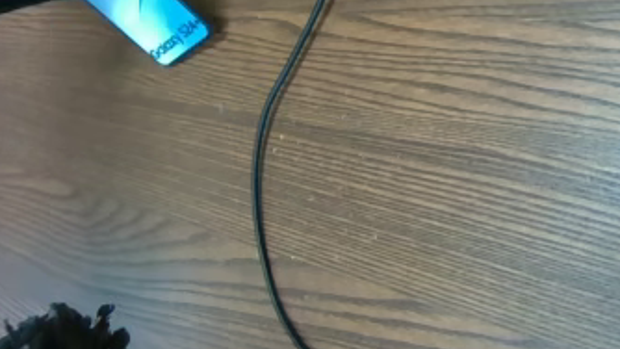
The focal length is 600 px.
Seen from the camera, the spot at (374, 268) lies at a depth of 37cm.
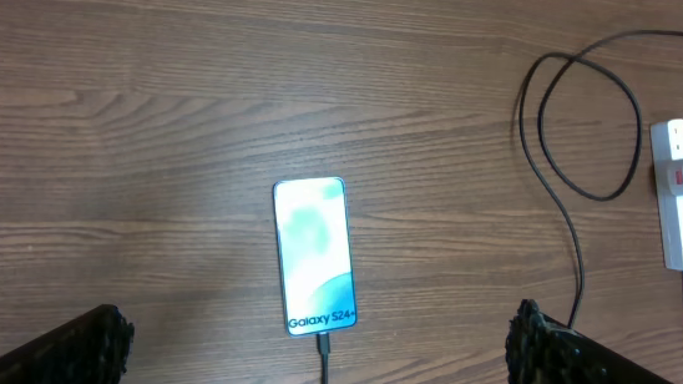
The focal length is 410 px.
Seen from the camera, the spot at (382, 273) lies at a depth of 45cm.
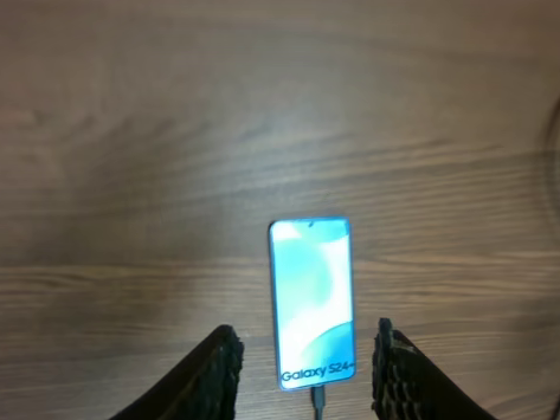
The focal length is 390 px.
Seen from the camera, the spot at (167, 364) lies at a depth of 34cm.
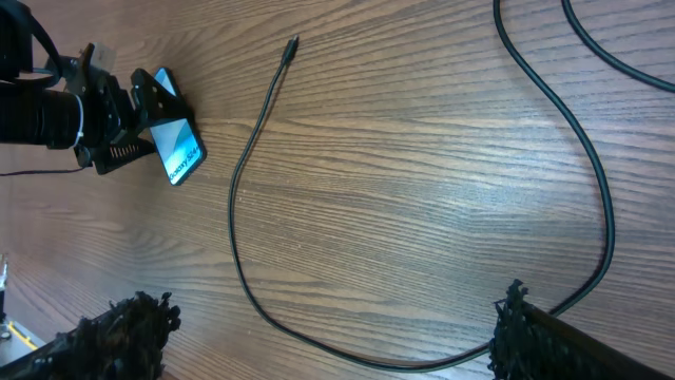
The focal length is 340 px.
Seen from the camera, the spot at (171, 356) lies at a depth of 46cm.
